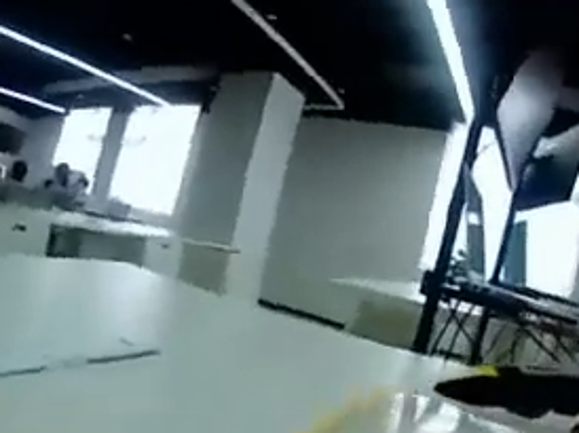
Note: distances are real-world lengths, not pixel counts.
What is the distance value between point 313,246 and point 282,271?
50.2 centimetres

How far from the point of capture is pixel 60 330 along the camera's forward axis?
506mm

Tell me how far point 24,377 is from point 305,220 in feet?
16.797

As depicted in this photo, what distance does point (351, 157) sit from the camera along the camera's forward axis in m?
5.364

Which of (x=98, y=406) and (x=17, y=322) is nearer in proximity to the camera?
(x=98, y=406)

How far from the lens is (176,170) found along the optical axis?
572.0 cm

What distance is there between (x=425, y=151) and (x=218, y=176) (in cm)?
235.8

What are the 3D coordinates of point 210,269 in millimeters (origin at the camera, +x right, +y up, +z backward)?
(-754, -484, -4152)

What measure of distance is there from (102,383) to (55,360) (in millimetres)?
67

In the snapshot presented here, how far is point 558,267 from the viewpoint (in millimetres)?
4094

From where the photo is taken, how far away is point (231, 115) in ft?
14.765

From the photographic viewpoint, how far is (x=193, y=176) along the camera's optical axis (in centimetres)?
454.6

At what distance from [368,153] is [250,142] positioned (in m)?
1.652

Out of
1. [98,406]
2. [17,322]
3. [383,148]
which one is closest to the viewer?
[98,406]

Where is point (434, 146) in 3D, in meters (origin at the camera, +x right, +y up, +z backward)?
(1.645, 0.836, -4.921)

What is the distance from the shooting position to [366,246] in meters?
4.989

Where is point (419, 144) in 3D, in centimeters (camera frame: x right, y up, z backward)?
(149.2, 86.5, -501.2)

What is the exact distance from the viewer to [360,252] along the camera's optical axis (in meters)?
5.006

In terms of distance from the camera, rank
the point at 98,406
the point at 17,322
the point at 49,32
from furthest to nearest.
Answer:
the point at 49,32
the point at 17,322
the point at 98,406

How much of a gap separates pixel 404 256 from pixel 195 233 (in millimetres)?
2244

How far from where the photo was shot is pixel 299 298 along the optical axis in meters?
5.195
